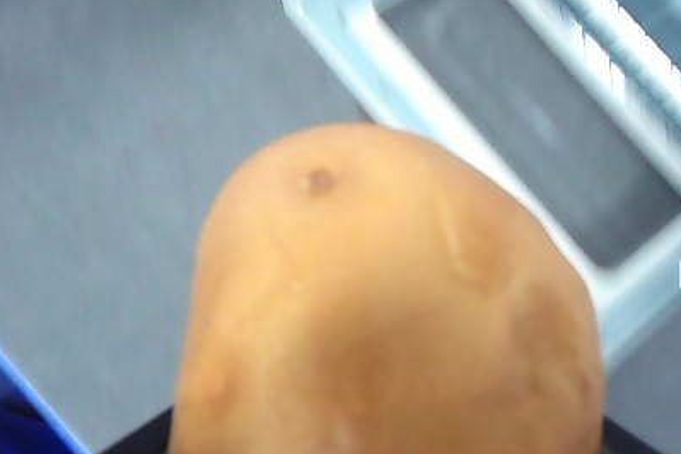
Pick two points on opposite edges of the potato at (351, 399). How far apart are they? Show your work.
True span ≈ 5.3 cm
Opposite edges: (176, 399), (603, 399)
Apparent span = 603 − 176 = 427 px
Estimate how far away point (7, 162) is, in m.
0.450
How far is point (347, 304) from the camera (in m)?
0.084
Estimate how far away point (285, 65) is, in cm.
49.6
